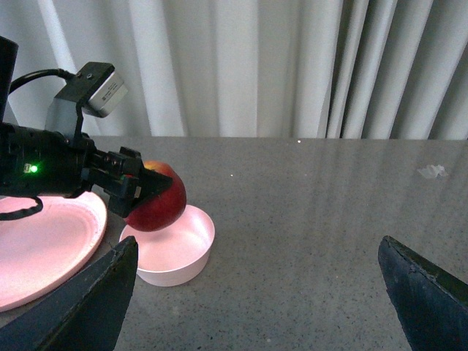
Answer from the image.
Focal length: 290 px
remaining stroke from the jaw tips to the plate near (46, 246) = 9.3 inches.
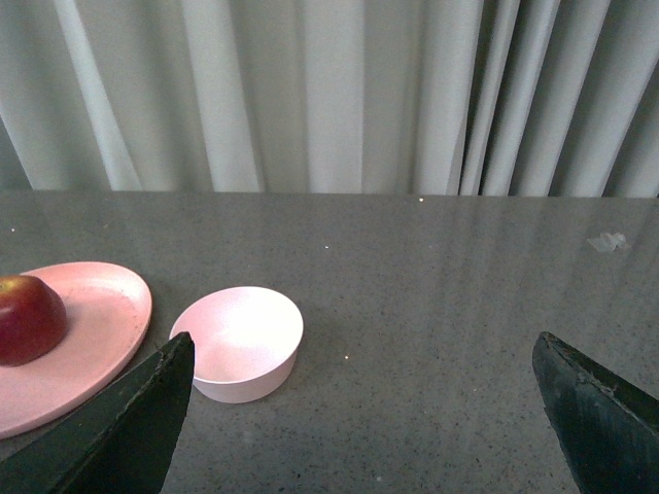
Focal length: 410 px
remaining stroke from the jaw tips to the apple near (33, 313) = 9.1 inches.
